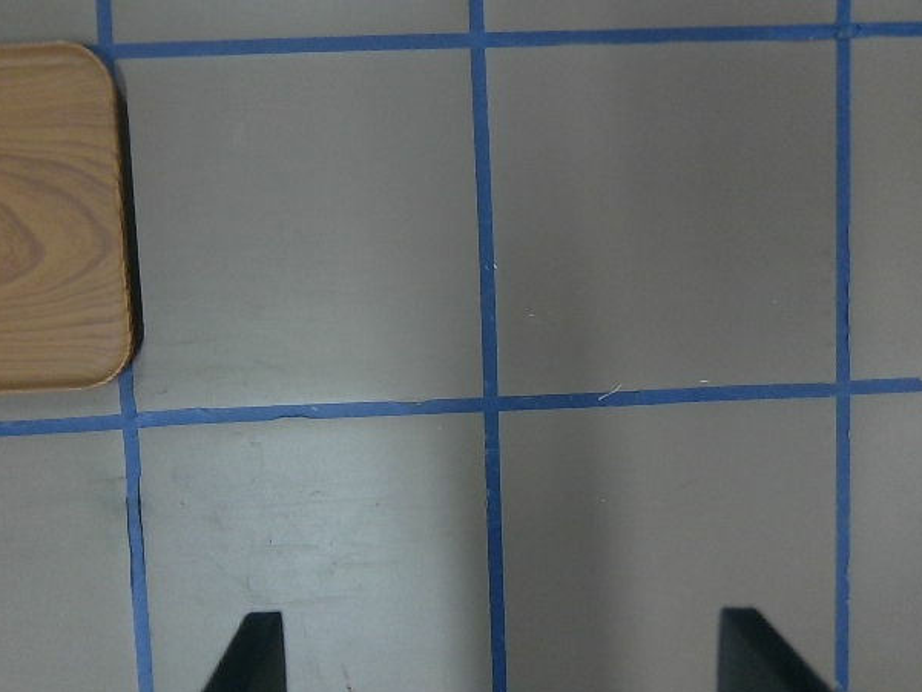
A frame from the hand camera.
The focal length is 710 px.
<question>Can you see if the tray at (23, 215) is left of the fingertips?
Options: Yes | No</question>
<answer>Yes</answer>
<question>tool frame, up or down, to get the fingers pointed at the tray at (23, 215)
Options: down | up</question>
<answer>up</answer>
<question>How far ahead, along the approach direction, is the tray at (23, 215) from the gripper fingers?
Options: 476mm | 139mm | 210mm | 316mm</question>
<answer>316mm</answer>
